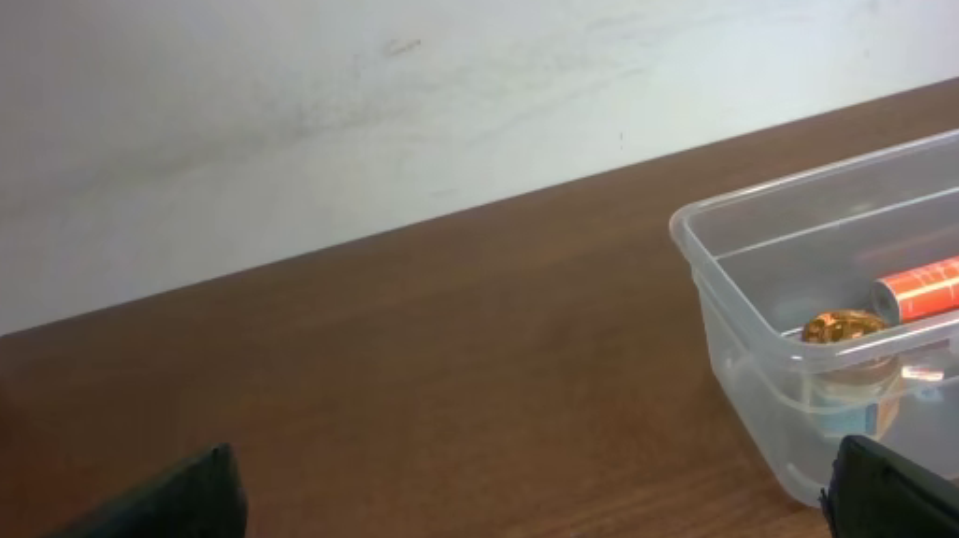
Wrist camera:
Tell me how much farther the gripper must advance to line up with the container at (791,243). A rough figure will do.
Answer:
9 in from the fingertips.
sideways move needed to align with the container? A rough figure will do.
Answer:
Close to 5 in right.
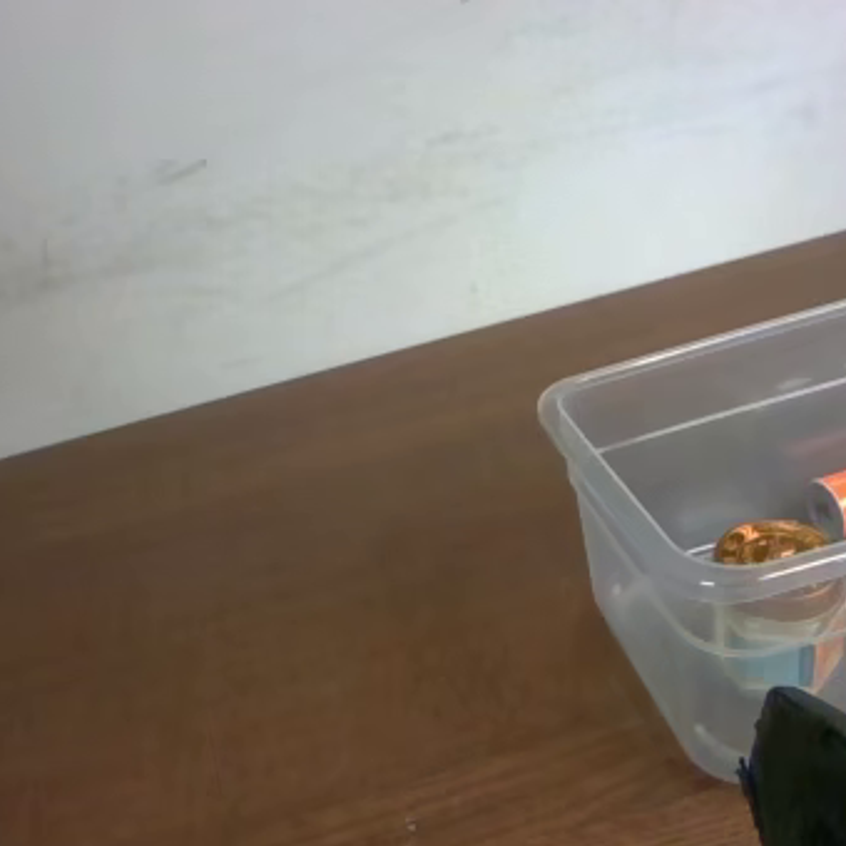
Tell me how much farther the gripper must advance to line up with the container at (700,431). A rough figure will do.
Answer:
9 in from the fingertips.
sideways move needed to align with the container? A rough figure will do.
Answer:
Close to 5 in right.
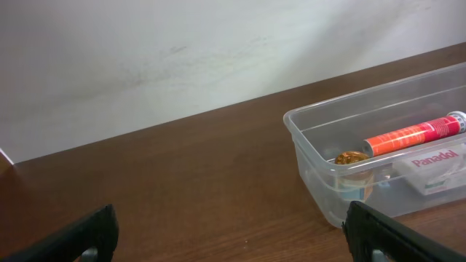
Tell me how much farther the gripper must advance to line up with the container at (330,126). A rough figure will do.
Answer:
9 in from the fingertips.
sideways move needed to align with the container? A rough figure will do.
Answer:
Close to 5 in right.
